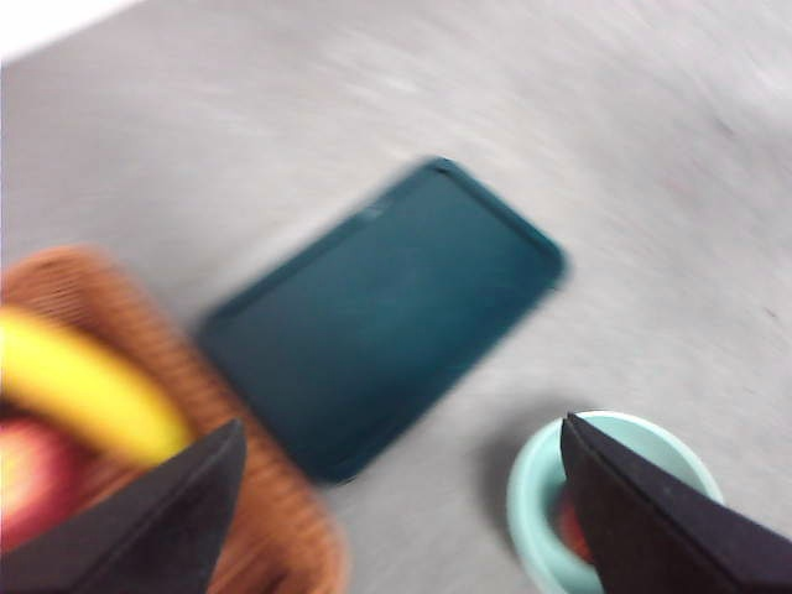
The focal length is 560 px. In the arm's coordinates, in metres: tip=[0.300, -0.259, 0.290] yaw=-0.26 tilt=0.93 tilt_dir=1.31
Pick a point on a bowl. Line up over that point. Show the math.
Bowl: at (559, 572)
Where the gripper would land: (408, 578)
Error right in the image ~ 0.094 m
Error up in the image ~ 0.003 m
Image right, in the arm's axes = (cos(yaw), sin(yaw)) = (cos(-0.26), sin(-0.26)) = (0.966, -0.257)
Image up, in the arm's axes = (-sin(yaw), cos(yaw)) = (0.257, 0.966)
Move = error right * image right + error up * image up = 0.094 * (0.966, -0.257) + 0.003 * (0.257, 0.966) = (0.092, -0.021) m
Target = tip + move = (0.300, -0.259) + (0.092, -0.021) = (0.392, -0.280) m
Distance to move = sqrt(0.092**2 + (-0.021)**2) = 0.094 m
Lined up to begin with (within 0.02 m)? 0.094 >= 0.02, so no
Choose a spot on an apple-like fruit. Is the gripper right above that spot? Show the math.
Apple-like fruit: at (42, 463)
Where the gripper would land: (408, 578)
Error right in the image ~ -0.199 m
Error up in the image ~ 0.047 m
Image right, in the arm's axes = (cos(yaw), sin(yaw)) = (cos(-0.26), sin(-0.26)) = (0.966, -0.257)
Image up, in the arm's axes = (-sin(yaw), cos(yaw)) = (0.257, 0.966)
Move = error right * image right + error up * image up = -0.199 * (0.966, -0.257) + 0.047 * (0.257, 0.966) = (-0.180, 0.097) m
Target = tip + move = (0.300, -0.259) + (-0.180, 0.097) = (0.120, -0.162) m
Distance to move = sqrt((-0.180)**2 + 0.097**2) = 0.204 m
Lined up (within 0.02 m)? 0.204 >= 0.02, so no
